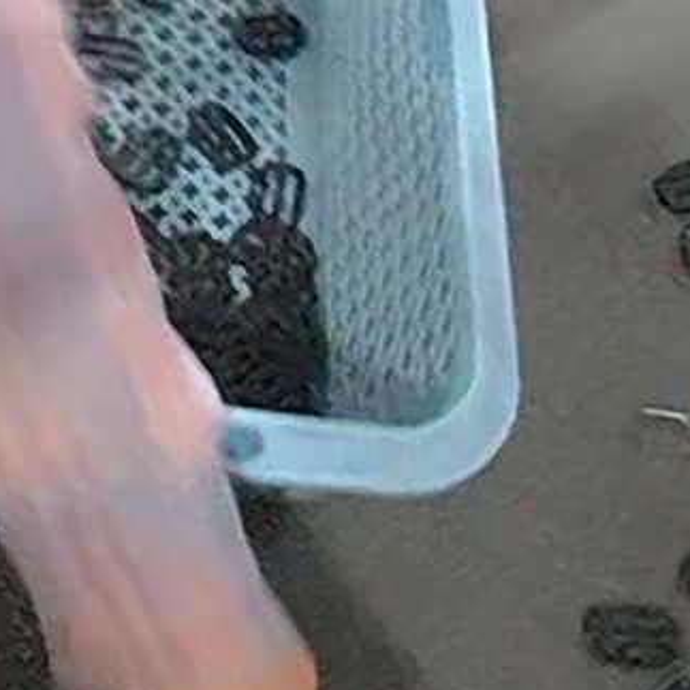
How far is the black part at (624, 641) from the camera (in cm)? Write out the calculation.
Edges: (581, 636), (681, 636)
True size ≈ 3.7 cm
Apparent size = 681 - 581 = 100 px
Focal length ≈ 1320 px
Distance from the camera = focal length × true size / apparent size = 1320 × 3.7 / 100 = 48.8 cm
